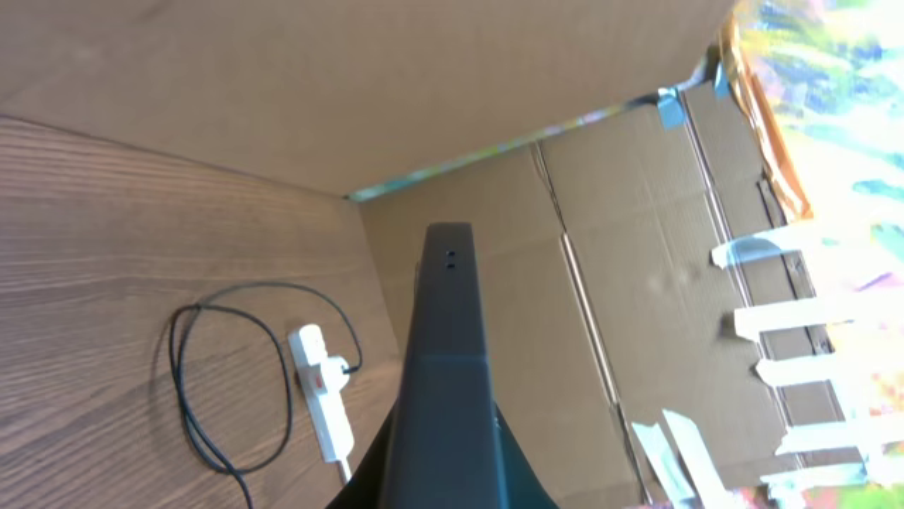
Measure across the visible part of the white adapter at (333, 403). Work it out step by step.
Real size ~ 20.8 cm
Edge pixels: (310, 326), (348, 454)
Apparent size = sqrt((348 - 310)**2 + (454 - 326)**2) = 134 px
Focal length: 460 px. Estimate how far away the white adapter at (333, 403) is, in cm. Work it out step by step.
Distance from the camera = focal length * real size / apparent size = 460 * 20.8 / 134 = 71.4 cm
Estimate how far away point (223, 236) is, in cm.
62.9
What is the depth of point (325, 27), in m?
0.43
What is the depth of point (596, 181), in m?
0.98
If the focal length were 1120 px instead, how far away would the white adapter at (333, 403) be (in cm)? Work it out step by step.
Distance from the camera = focal length * real size / apparent size = 1120 * 20.8 / 134 = 173.9 cm
